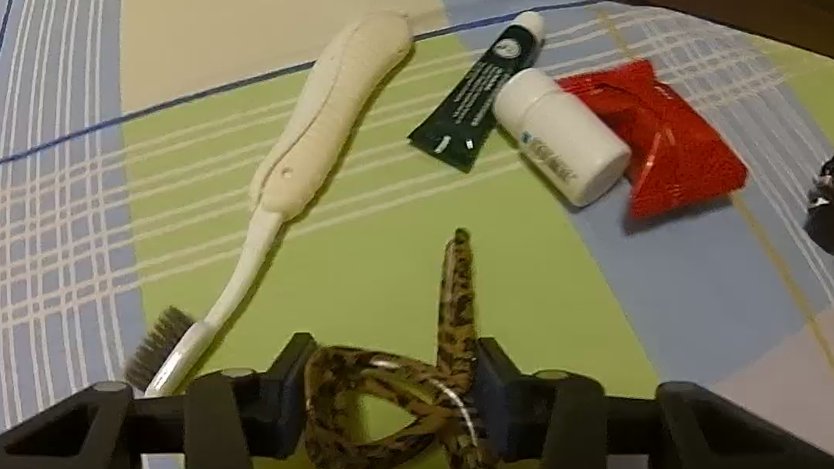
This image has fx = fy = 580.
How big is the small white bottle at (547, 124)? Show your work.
True size ~ 5.3 cm
Endpoints: (505, 84), (611, 186)
Apparent size = sqrt((611 - 505)**2 + (186 - 84)**2) = 147 px
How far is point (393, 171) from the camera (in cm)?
21.2
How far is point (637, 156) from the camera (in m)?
0.193
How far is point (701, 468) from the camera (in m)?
0.065
